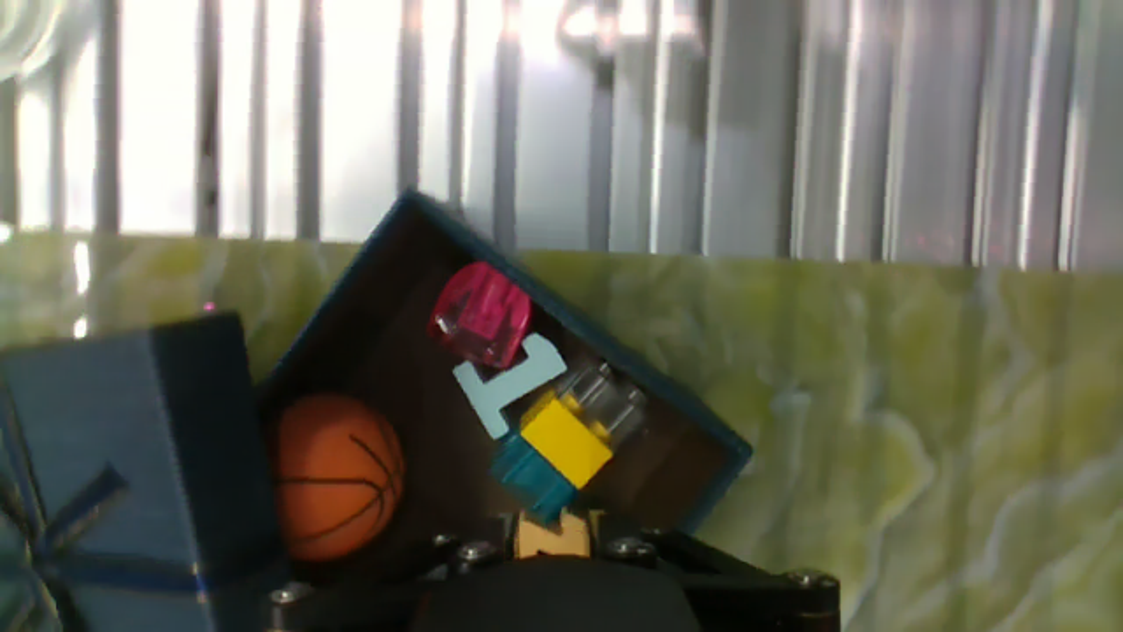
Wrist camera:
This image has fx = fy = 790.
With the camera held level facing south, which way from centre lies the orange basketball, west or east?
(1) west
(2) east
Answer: (2) east
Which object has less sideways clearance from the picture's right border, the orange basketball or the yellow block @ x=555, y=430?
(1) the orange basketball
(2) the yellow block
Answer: (2) the yellow block
